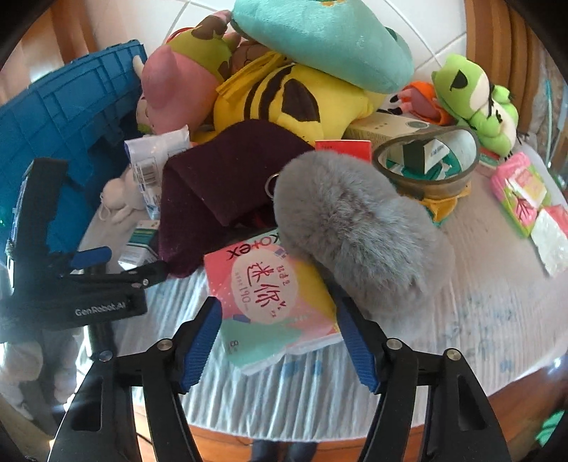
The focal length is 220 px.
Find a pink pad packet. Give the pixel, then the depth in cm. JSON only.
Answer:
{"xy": [273, 302], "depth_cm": 12.7}

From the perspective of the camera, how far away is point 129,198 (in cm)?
26.2

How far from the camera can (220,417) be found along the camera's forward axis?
4.79 inches

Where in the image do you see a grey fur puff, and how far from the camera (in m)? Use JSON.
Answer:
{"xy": [358, 231], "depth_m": 0.102}

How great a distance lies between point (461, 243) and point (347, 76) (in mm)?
202

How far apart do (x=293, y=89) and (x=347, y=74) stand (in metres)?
0.05

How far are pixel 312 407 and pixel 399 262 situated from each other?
0.375ft

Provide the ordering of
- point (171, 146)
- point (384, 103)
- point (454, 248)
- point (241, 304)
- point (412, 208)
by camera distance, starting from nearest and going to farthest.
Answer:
point (412, 208) < point (241, 304) < point (454, 248) < point (171, 146) < point (384, 103)

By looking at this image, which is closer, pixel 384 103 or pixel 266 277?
pixel 266 277

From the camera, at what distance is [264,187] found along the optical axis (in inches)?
6.76

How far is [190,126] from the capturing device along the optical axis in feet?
0.88

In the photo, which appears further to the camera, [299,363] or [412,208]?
[299,363]

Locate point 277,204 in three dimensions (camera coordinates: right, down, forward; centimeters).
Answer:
(-0.2, -2.6, 14.4)

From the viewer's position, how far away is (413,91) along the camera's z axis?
0.30 meters

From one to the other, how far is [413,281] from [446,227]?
14.4 centimetres

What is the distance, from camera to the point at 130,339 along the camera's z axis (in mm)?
167

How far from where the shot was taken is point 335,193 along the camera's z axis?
10.9 centimetres

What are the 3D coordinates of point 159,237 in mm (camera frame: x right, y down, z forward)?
(-108, -5, 176)

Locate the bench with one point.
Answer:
(490, 331)

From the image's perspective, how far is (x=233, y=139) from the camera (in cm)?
17.6
